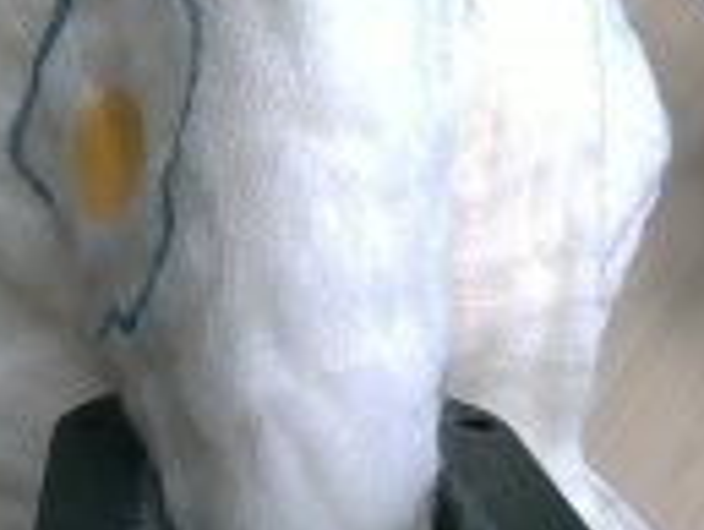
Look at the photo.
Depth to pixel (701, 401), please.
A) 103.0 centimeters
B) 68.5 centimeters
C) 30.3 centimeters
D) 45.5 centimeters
D) 45.5 centimeters
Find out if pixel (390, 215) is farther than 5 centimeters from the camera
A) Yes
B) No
A) Yes
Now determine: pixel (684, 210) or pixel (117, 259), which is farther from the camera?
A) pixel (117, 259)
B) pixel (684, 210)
B) pixel (684, 210)
